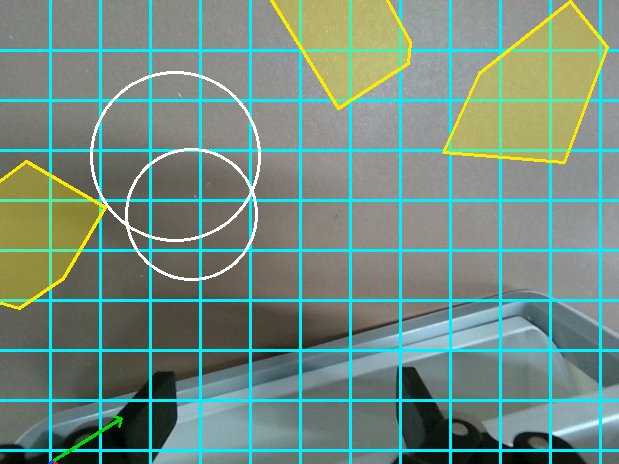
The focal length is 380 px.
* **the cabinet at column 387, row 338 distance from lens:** 0.194 m
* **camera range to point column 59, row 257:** 0.181 m
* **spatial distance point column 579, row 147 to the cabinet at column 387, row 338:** 0.137 m
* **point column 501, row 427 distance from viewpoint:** 0.128 m
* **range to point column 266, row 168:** 0.176 m
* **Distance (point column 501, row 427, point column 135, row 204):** 0.176 m
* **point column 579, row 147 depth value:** 0.187 m
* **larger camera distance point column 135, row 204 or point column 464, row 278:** point column 464, row 278
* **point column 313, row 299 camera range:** 0.199 m
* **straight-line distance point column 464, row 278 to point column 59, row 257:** 0.207 m
